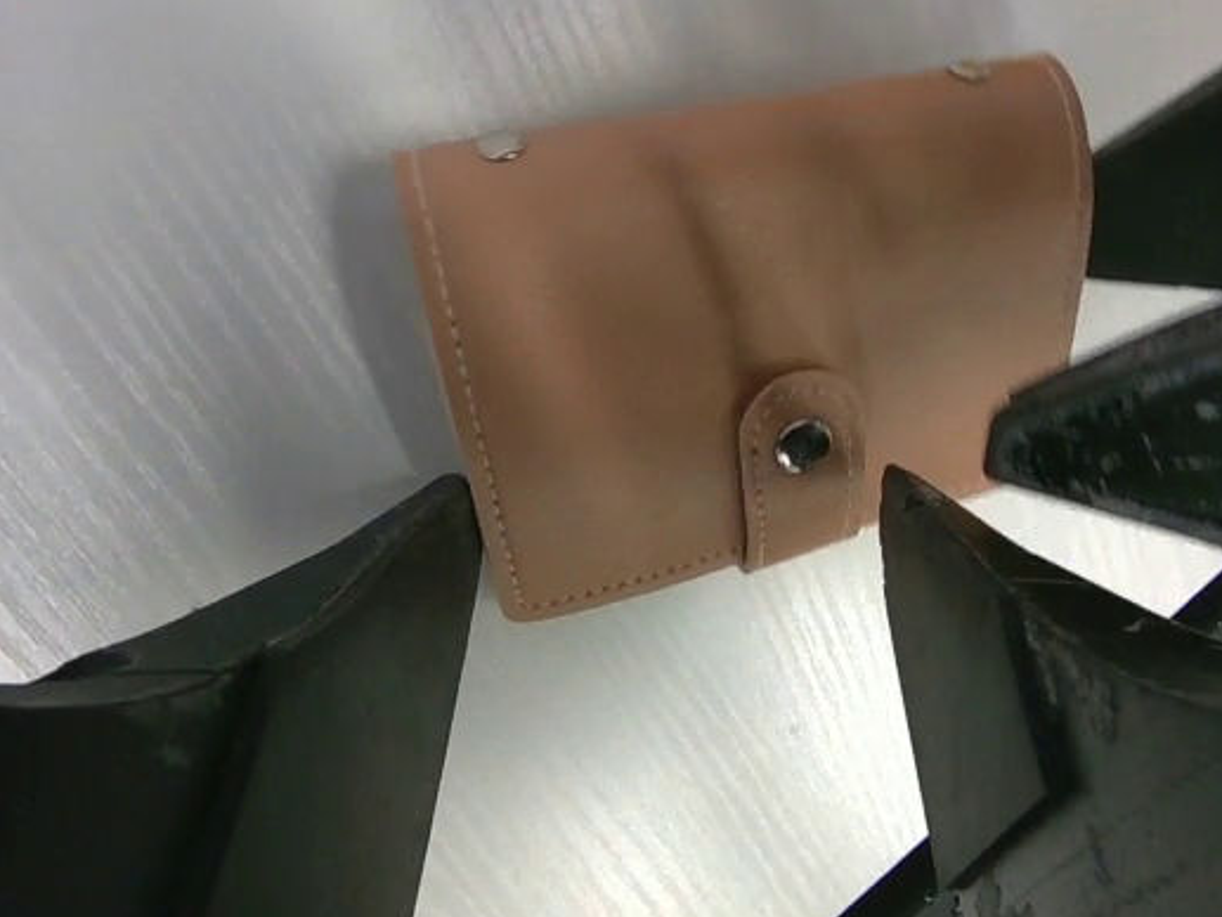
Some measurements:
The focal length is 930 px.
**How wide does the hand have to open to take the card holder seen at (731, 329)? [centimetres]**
7.3

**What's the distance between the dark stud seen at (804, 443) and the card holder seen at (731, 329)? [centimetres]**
2.2

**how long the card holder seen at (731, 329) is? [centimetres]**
10.3

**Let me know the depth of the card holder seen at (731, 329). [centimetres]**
13.7

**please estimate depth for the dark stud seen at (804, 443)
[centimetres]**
14.5

